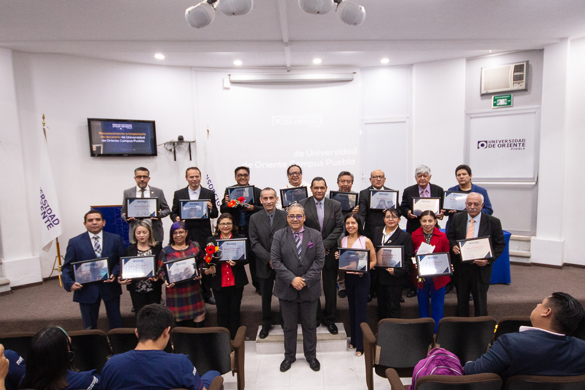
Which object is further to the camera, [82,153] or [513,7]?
[82,153]

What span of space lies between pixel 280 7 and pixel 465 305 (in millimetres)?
3946

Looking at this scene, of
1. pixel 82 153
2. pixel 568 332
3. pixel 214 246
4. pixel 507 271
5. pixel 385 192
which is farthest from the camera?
pixel 82 153

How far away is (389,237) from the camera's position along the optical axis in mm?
3543

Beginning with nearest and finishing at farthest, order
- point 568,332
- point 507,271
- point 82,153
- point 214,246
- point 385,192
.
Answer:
point 568,332, point 214,246, point 385,192, point 507,271, point 82,153

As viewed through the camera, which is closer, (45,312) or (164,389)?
(164,389)

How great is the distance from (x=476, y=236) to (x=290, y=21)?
3490 millimetres

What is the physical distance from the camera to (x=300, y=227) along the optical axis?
3.27 metres

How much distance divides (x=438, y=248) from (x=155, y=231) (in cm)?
347

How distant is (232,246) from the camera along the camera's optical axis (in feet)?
11.5

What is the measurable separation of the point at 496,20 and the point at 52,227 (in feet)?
23.5

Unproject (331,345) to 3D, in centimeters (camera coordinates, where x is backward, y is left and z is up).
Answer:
(-378, -45, -173)

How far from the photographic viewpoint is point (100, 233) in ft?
11.7

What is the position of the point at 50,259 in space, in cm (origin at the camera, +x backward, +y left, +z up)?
(-566, 416, -111)

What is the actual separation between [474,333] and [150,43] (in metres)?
5.47

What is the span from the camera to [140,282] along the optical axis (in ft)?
11.4

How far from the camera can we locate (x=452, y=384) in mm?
1773

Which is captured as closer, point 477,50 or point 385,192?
point 385,192

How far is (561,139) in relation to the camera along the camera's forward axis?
5398mm

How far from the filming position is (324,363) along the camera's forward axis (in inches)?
140

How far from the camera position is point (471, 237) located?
3.60 metres

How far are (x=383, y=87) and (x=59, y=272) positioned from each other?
6928 mm

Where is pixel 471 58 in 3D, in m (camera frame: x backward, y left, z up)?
(-6.31, -3.43, 2.62)
